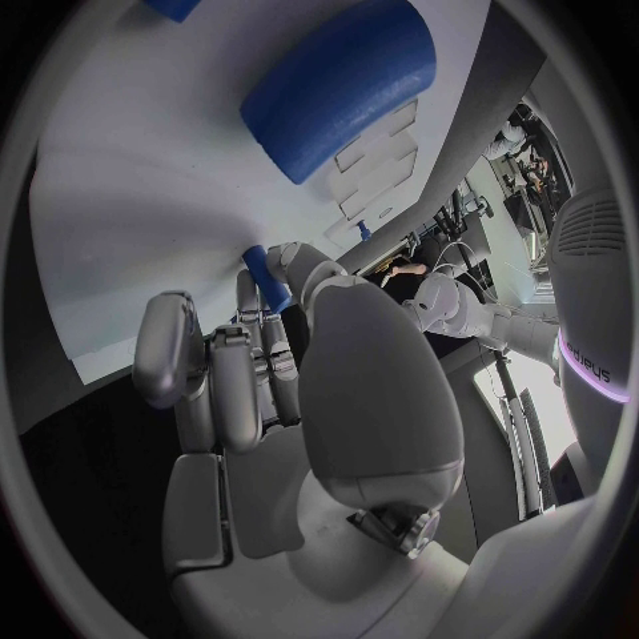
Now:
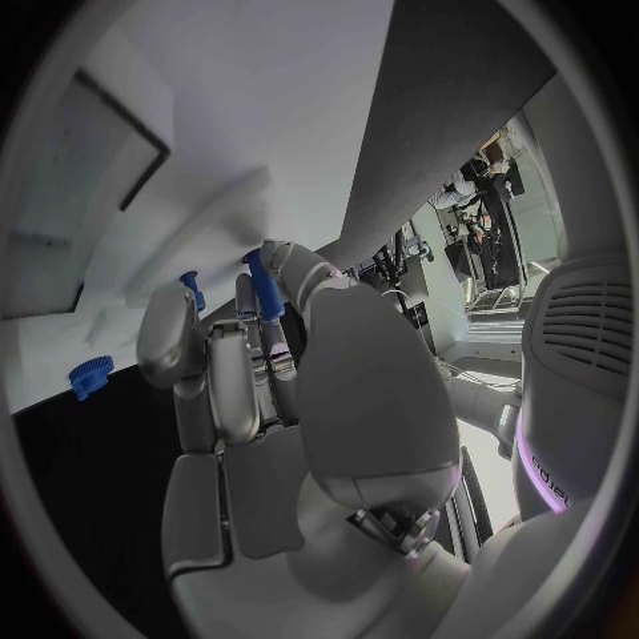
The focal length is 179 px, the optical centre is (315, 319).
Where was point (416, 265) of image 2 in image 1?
[475, 222]
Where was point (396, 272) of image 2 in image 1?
[456, 228]
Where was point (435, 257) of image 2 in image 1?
[495, 212]
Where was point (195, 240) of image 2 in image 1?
[376, 201]
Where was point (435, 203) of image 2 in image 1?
[488, 154]
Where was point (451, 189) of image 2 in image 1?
[500, 137]
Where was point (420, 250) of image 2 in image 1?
[477, 206]
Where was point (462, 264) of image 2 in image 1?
[523, 217]
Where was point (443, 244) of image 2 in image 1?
[502, 197]
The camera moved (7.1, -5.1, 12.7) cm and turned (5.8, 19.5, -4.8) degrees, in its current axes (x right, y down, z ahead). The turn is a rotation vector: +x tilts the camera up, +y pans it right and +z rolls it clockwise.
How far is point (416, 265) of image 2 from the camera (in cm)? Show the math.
Same point in image 1: (475, 222)
Lens distortion: too large to triangulate
Depth ≈ 140.4 cm
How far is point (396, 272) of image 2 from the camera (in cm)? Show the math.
Same point in image 1: (456, 228)
Lens distortion: too large to triangulate
Depth ≈ 74.5 cm
